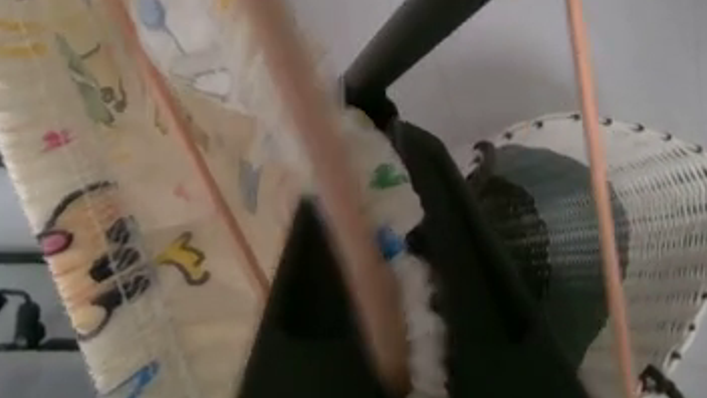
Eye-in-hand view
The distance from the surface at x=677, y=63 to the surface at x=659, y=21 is 8.5 cm.
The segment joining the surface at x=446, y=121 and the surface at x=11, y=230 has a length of 70.8 cm.
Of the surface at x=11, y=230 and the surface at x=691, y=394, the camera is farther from the surface at x=691, y=394.
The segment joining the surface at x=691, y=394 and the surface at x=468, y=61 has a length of 70.0 cm.
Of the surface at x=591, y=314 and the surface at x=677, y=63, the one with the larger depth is the surface at x=677, y=63.
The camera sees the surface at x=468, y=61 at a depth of 113.0 cm.
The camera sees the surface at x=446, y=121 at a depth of 111.2 cm.
